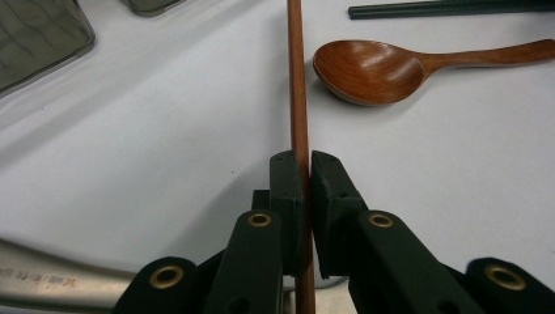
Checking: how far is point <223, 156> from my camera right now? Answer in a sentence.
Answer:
Point <223, 156> lies at roughly 12.7 cm from the camera.
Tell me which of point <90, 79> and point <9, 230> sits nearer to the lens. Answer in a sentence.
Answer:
In the depth comparison of point <90, 79> and point <9, 230>, the closer one is point <9, 230>.
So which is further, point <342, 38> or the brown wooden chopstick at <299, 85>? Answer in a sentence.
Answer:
Of the pair point <342, 38> and the brown wooden chopstick at <299, 85>, the one farther out is point <342, 38>.
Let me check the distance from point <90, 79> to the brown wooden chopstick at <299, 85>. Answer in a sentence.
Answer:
Measured in 3D, the distance from point <90, 79> to the brown wooden chopstick at <299, 85> is 10.1 cm.
